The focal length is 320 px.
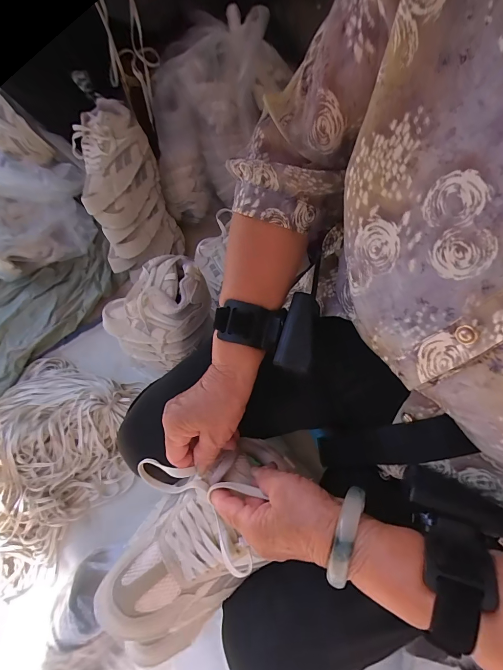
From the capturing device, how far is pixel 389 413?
266 millimetres

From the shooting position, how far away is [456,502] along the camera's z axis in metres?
0.234

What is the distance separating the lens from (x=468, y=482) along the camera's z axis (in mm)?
247

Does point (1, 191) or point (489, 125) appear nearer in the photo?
point (489, 125)

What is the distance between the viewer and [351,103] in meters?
0.206

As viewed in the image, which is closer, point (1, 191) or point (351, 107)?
point (351, 107)

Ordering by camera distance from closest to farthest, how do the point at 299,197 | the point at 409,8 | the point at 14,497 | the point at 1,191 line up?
the point at 409,8, the point at 299,197, the point at 14,497, the point at 1,191

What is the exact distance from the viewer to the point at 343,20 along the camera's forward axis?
0.190 meters

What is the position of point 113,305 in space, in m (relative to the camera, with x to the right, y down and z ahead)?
(-0.253, -0.054, 0.596)

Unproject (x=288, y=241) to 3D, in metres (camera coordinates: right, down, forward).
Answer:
(0.032, -0.081, 0.281)

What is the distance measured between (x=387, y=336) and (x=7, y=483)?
0.810m

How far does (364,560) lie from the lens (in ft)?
0.682

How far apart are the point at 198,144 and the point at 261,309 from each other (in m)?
0.776

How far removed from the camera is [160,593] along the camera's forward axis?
297 mm

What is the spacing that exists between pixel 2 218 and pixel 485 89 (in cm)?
108.4

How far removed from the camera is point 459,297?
172mm

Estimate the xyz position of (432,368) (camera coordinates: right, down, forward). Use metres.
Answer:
(0.102, 0.019, 0.182)

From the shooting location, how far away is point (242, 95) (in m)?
0.858

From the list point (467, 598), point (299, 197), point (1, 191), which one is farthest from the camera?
point (1, 191)

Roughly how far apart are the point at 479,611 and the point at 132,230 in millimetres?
791

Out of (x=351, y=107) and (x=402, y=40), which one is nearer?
(x=402, y=40)

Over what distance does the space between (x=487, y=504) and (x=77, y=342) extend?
90.5 cm

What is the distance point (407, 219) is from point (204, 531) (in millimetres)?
314
